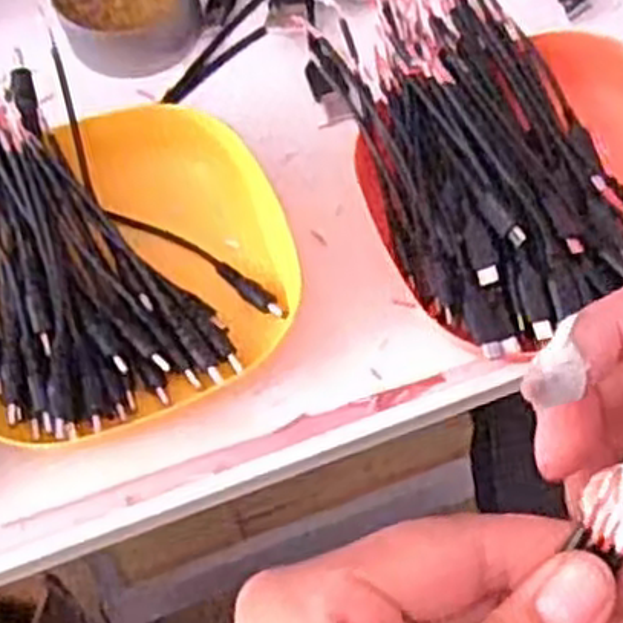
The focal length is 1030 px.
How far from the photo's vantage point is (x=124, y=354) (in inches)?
15.43

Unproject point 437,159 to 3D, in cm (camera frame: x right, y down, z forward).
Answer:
(4.9, -5.8, 40.1)

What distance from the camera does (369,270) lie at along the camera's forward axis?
1.393 feet

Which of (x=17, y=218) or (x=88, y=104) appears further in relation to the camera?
(x=88, y=104)

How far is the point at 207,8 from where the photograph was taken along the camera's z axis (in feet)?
1.624

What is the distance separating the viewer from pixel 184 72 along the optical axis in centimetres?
48.4

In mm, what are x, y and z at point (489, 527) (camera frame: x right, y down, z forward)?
(38, 46, 215)

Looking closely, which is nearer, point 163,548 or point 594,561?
point 594,561

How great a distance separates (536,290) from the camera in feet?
1.226

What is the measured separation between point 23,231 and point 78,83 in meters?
0.100

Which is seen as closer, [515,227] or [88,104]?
[515,227]

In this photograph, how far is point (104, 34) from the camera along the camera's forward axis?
19.21 inches

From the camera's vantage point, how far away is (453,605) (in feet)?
0.692

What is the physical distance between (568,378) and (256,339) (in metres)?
0.198

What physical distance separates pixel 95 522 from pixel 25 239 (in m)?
0.113

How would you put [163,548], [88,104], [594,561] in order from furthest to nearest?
1. [163,548]
2. [88,104]
3. [594,561]

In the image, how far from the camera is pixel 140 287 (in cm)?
41.1

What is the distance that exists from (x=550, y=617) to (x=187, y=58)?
34.9 centimetres

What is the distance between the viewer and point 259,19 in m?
0.490

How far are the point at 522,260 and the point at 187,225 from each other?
138mm

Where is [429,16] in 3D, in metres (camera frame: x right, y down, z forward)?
(0.048, -0.119, 0.429)

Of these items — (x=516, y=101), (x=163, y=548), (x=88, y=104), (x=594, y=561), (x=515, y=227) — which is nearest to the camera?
(x=594, y=561)

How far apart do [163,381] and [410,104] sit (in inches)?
5.72
